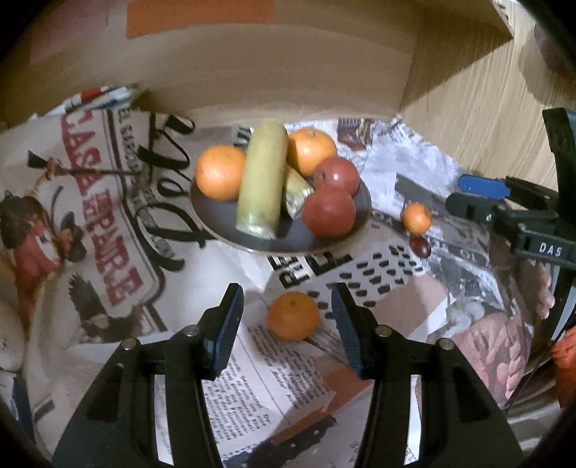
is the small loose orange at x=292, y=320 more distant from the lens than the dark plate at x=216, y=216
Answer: No
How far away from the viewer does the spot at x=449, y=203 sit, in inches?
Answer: 5.4 in
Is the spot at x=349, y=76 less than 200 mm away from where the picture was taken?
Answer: No
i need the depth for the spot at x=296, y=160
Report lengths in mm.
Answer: 238 mm
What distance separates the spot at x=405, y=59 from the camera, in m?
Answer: 0.308 m
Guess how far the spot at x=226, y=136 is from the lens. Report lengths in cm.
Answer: 28.6 cm
